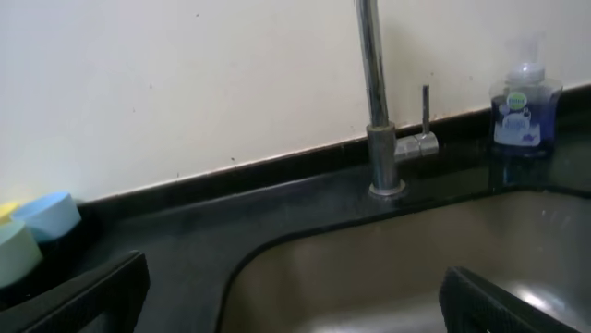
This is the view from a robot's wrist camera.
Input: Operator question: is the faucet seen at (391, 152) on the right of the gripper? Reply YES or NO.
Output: YES
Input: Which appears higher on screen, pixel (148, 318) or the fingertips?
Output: the fingertips
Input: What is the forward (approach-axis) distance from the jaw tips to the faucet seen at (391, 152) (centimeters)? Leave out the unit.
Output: 28.7
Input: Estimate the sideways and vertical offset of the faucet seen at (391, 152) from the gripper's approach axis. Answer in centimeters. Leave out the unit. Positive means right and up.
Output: 12.1, -9.3
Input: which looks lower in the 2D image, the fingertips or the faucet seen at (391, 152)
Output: the fingertips
